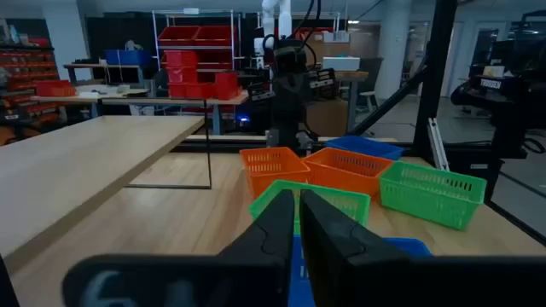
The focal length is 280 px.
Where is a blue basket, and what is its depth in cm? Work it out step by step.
Pixel: (357, 144)
Edges: (334, 139), (401, 153)
Size in pixels = √((401 − 334)² + (153 − 139)²) = 68 px
Real size ≈ 16.8 cm
Distance from the camera = focal length × real size ÷ size in pixels = 280 × 16.8 ÷ 68 = 69.2 cm
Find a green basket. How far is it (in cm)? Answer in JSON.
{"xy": [438, 195], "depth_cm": 44.2}
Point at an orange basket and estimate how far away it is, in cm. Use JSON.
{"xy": [274, 163], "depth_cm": 64.4}
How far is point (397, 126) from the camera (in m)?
3.45
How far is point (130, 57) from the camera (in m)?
3.93
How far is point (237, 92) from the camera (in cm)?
256.2
